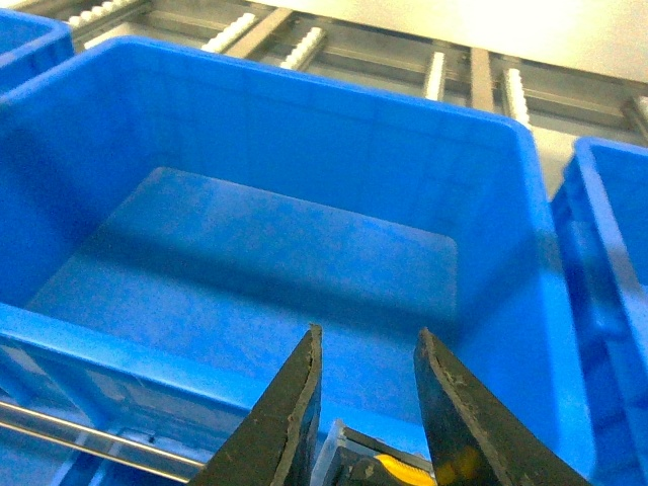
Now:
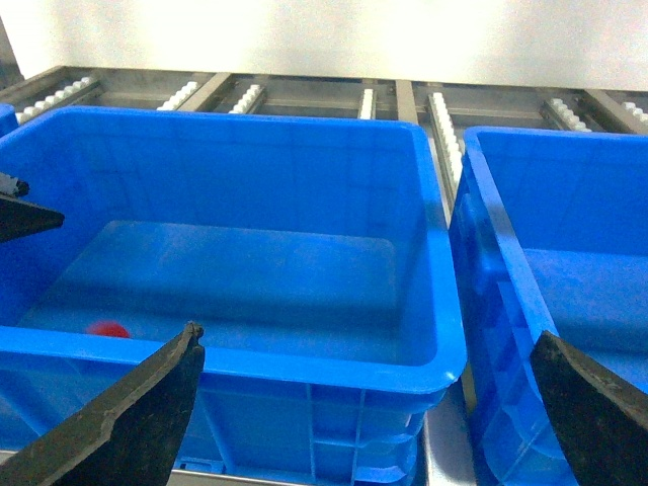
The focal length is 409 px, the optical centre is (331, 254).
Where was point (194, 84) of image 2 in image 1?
[252, 17]
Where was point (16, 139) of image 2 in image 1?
[75, 69]
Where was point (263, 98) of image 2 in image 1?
[323, 45]
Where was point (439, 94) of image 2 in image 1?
[516, 71]
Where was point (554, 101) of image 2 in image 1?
[641, 99]
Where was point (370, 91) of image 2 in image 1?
[440, 55]
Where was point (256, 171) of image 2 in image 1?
[326, 143]
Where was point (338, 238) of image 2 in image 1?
[399, 227]
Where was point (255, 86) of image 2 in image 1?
[317, 30]
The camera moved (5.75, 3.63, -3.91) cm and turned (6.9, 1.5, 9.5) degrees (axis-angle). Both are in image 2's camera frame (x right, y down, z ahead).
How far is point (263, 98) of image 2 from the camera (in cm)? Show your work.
Match in image 1: (323, 45)
Lens distortion: small
Corrected for the turn = (323, 45) rotated by (-6.9, -1.5, -9.5) degrees = (284, 108)
Shift in x = 284 - 263 = 21 px
Pixels from centre = 284 - 331 = -47 px
Depth = (focal length × move right - pixels from centre × move ahead) / shift = (409 × 5.75 - (-47) × (-3.91)) / 21 = (2351.75 - 183.77) / 21 = 2167.98 / 21 = 103.2 cm
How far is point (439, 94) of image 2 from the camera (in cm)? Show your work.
Match in image 1: (516, 71)
Lens distortion: small
Corrected for the turn = (516, 71) rotated by (-6.9, -1.5, -9.5) degrees = (468, 104)
Shift in x = 468 - 439 = 29 px
Pixels from centre = 468 - 331 = 137 px
Depth = (focal length × move right - pixels from centre × move ahead) / shift = (409 × 5.75 - 137 × (-3.91)) / 29 = (2351.75 - (-535.67)) / 29 = 2887.42 / 29 = 99.6 cm
